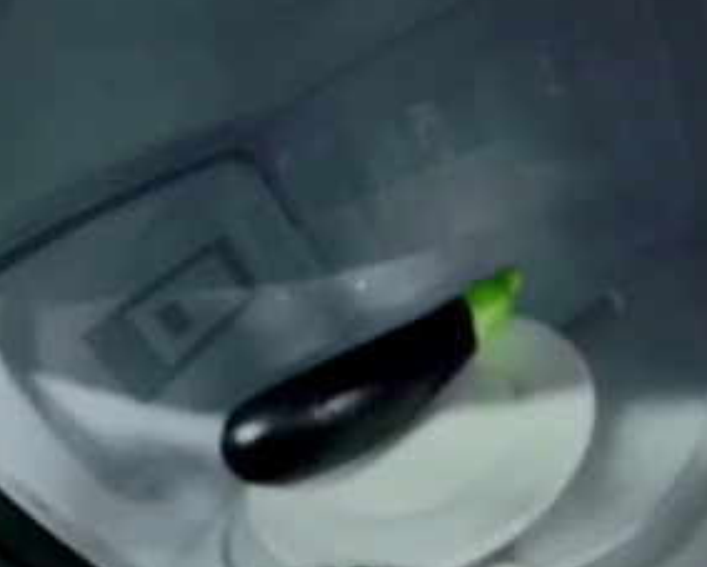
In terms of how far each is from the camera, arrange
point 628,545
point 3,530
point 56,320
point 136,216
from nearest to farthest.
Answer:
1. point 628,545
2. point 3,530
3. point 56,320
4. point 136,216

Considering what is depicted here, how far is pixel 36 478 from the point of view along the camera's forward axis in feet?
0.379

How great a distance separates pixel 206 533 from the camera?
0.471ft

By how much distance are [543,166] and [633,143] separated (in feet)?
0.186

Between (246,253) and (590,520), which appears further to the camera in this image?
(246,253)

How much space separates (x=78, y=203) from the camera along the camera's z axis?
0.163 metres

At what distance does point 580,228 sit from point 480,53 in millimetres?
124

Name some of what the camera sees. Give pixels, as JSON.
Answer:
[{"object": "round white turntable plate", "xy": [535, 460]}]

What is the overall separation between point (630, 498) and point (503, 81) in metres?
0.224

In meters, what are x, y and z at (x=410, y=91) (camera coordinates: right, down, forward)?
(0.035, -0.121, 0.237)

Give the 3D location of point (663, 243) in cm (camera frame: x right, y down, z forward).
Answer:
(19.4, -3.6, 20.8)

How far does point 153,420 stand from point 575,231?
0.285 m

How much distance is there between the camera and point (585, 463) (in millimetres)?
104

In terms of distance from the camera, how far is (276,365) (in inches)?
10.06

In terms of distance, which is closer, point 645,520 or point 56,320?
point 645,520

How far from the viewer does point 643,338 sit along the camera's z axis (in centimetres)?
14.3

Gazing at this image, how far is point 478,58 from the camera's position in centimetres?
21.4

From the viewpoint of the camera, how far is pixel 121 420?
0.534ft
